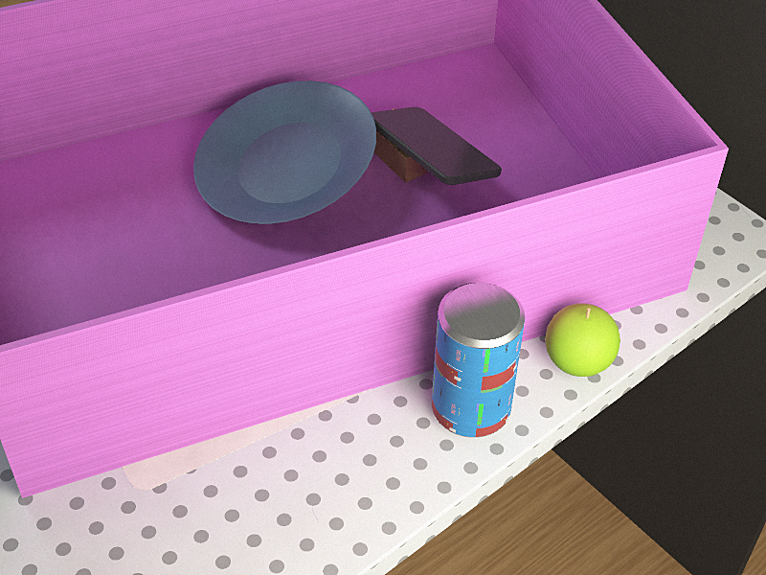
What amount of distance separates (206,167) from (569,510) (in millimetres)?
1053

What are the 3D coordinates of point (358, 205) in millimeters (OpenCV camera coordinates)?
(-23, -78, 1177)

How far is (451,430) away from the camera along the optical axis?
0.997 m

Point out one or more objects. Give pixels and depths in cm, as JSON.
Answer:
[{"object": "plate", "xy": [284, 151], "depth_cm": 120.1}]

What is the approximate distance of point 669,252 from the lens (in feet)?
3.477

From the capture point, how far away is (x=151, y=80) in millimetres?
1214

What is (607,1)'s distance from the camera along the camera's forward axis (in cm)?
146.0

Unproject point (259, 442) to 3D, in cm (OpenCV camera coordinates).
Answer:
(-10.0, 12.5, 99.5)

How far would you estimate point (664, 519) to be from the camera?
1910 mm

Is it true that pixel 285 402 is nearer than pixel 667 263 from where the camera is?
Yes

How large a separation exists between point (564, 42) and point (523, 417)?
39.3 centimetres

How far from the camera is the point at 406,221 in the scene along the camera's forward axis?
3.817 ft

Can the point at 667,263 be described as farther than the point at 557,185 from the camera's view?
No

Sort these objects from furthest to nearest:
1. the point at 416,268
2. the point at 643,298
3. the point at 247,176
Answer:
1. the point at 247,176
2. the point at 643,298
3. the point at 416,268

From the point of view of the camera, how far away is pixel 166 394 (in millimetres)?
934

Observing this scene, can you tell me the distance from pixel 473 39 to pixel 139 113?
0.371 metres

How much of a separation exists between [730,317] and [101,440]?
906 millimetres

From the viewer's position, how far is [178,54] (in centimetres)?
120.4
